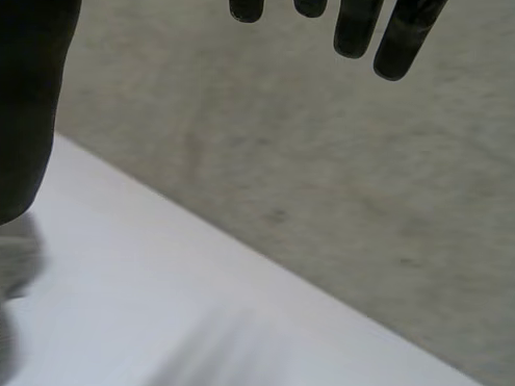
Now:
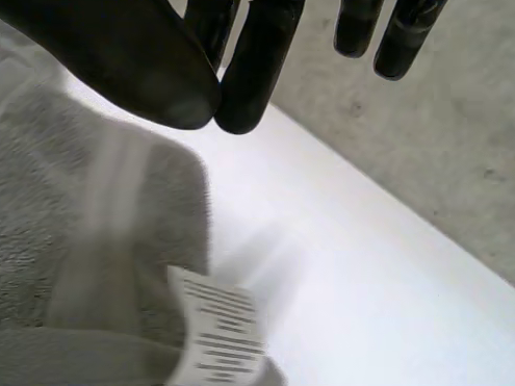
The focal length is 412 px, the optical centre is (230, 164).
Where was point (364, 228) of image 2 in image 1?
[300, 340]
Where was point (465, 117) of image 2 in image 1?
[375, 213]
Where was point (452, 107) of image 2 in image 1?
[362, 206]
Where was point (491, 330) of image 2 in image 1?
out of view
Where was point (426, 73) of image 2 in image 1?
[334, 177]
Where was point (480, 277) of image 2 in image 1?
[417, 365]
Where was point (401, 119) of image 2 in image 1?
[320, 220]
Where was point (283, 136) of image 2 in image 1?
[213, 254]
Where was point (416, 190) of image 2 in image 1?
[346, 285]
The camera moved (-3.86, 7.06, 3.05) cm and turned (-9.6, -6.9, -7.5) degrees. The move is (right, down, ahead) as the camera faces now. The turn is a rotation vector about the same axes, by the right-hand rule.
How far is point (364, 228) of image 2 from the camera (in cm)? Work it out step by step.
In image 1: (300, 340)
Lens distortion: small
With the camera's turn undone = (300, 340) rotated by (9.6, 6.9, 7.5) degrees = (328, 277)
Disparity in y = 277 - 228 = 49 px
Pixels from centre = 277 - 164 = 113 px
Depth = (focal length * move down - pixels from centre * move ahead) / disparity = (412 * 7.06 - 113 * 3.05) / 49 = (2908.72 - 344.65) / 49 = 2564.07 / 49 = 52.3 cm
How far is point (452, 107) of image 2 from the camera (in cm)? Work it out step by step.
In image 1: (362, 206)
Lens distortion: small
With the camera's turn undone = (362, 206) rotated by (9.6, 6.9, 7.5) degrees = (416, 158)
Disparity in y = 158 - 107 = 51 px
Pixels from centre = 158 - 164 = -6 px
Depth = (focal length * move down - pixels from centre * move ahead) / disparity = (412 * 7.06 - (-6) * 3.05) / 51 = (2908.72 - (-18.3)) / 51 = 2927.02 / 51 = 57.4 cm
